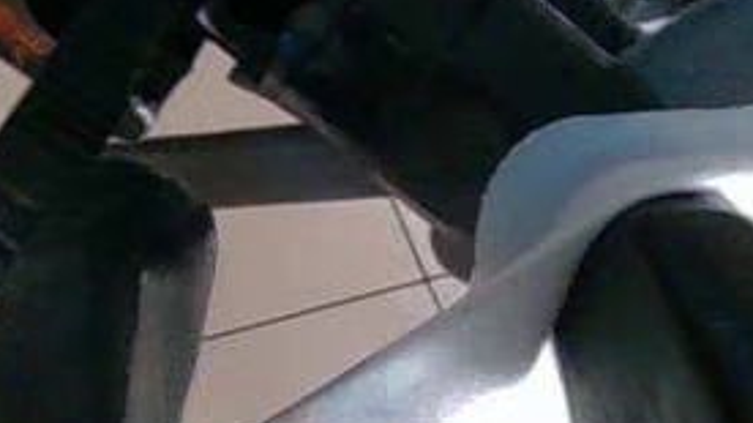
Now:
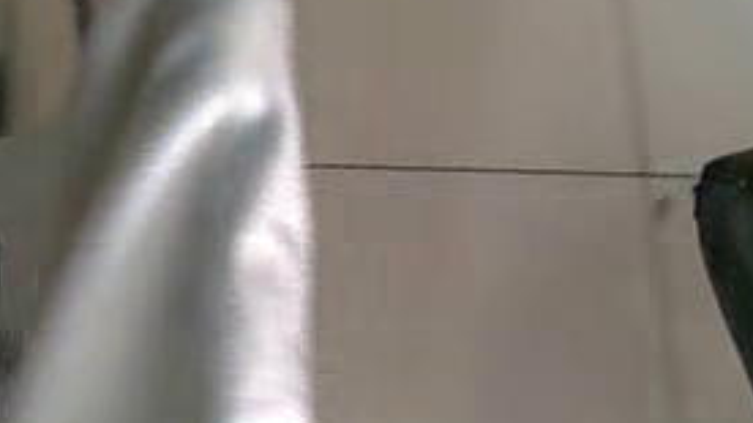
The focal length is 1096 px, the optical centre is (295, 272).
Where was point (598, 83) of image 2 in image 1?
[355, 204]
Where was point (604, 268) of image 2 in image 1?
hidden
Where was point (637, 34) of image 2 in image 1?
hidden
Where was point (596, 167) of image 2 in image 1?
[375, 285]
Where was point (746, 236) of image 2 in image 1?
on the gripper
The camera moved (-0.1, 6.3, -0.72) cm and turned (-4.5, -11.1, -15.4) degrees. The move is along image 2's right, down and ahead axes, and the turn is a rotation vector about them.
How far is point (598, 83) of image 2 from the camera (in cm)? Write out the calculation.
In image 1: (355, 204)
Lens distortion: small
Without the rotation = (355, 204) rotated by (4.5, 11.1, 15.4) degrees = (600, 163)
Shift in y = 163 - 83 = 80 px
Pixels from centre = 163 - 272 = -109 px
Depth = (focal length * move down - pixels from centre * move ahead) / shift = (1096 * 6.3 - (-109) * (-0.72)) / 80 = (6904.8 - 78.48) / 80 = 6826.32 / 80 = 85.3 cm
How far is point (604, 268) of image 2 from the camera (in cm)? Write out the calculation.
In image 1: hidden, so can't triangulate
Depth by eye ~ 86.5 cm
